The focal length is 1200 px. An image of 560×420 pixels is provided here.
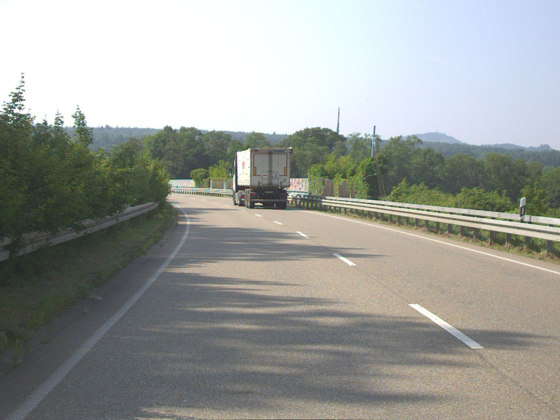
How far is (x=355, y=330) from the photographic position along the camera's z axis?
12782mm

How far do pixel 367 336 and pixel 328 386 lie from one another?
3081 millimetres

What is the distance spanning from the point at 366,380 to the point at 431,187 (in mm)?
61558

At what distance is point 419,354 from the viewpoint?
11037mm

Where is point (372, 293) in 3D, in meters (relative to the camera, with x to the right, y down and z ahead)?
(1.33, 1.19, 17.20)

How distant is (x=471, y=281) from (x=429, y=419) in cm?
1216

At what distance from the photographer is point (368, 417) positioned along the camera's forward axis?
7.96m

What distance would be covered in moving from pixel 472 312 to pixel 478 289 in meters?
3.41

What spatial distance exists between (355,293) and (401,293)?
0.79 metres

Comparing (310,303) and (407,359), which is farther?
(310,303)

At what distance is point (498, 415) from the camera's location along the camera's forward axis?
8.14 meters

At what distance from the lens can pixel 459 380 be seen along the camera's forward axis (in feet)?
31.3

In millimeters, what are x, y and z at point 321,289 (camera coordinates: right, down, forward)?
(619, 1178, 17810)

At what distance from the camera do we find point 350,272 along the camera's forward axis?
2132cm

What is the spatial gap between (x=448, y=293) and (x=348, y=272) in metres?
4.18

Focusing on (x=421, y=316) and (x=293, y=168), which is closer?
(x=421, y=316)

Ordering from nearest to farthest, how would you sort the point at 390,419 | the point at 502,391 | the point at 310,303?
the point at 390,419 → the point at 502,391 → the point at 310,303

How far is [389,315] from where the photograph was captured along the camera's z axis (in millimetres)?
14354

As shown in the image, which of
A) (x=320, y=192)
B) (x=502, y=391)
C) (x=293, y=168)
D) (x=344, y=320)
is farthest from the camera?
(x=320, y=192)

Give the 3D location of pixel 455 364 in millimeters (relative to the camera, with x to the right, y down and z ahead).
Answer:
(1502, 1315, 10264)

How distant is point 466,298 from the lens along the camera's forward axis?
16.6 meters

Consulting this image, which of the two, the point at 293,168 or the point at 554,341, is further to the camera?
the point at 293,168

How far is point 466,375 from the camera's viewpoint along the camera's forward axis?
983 centimetres
